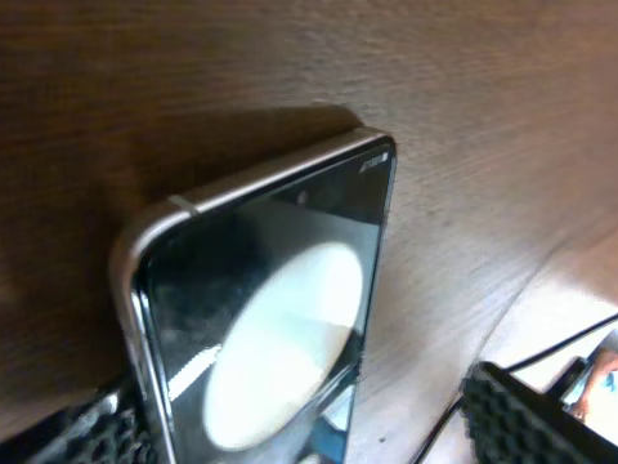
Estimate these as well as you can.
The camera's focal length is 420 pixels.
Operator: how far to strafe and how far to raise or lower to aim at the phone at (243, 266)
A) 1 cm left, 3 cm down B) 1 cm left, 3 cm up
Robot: B) 1 cm left, 3 cm up
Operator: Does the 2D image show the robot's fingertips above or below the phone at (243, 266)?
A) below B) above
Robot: A) below
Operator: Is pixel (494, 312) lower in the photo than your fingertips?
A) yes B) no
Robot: B) no
